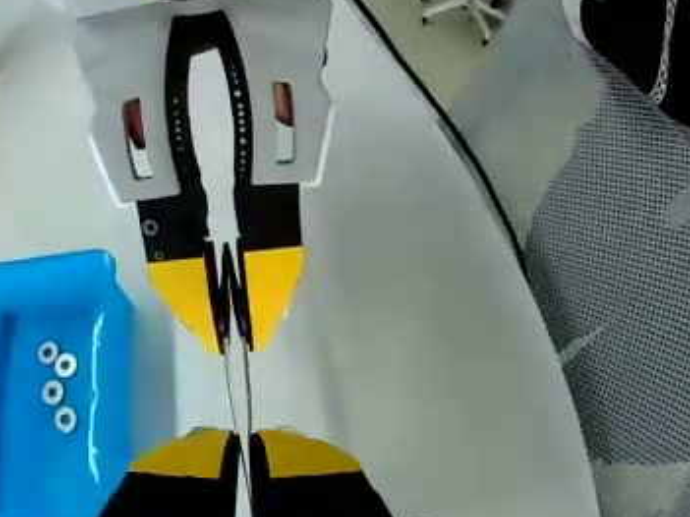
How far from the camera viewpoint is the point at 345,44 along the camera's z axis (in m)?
0.414

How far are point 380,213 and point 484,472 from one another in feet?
0.606

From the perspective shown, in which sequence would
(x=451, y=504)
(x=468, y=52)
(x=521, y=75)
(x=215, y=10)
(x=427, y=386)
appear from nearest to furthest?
(x=215, y=10) < (x=451, y=504) < (x=427, y=386) < (x=521, y=75) < (x=468, y=52)

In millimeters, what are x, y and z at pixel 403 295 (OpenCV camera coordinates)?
(38, 23, 261)

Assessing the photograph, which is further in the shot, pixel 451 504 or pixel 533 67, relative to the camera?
pixel 533 67

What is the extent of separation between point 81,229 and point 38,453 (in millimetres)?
168

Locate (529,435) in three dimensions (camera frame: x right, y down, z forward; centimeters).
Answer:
(11.9, 10.5, 22.0)

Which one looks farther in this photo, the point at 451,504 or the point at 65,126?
the point at 65,126

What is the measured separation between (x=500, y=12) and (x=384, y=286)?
86.96 inches

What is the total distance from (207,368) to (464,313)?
162 mm

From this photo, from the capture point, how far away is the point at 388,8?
6.487 ft

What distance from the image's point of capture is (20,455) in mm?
170

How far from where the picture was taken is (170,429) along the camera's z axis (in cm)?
20.1

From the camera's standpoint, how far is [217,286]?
0.479 feet

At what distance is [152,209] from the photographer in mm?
125

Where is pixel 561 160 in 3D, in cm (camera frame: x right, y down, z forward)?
(16.6, -6.9, 27.5)

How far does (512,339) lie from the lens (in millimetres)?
252

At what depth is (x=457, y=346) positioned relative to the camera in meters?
0.246

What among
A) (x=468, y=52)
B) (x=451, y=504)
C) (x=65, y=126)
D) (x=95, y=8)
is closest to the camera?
(x=95, y=8)

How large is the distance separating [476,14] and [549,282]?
2.078 metres

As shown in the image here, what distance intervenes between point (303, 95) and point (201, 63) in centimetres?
32.5

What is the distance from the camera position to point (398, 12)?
1.958m

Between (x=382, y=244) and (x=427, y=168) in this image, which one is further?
(x=427, y=168)
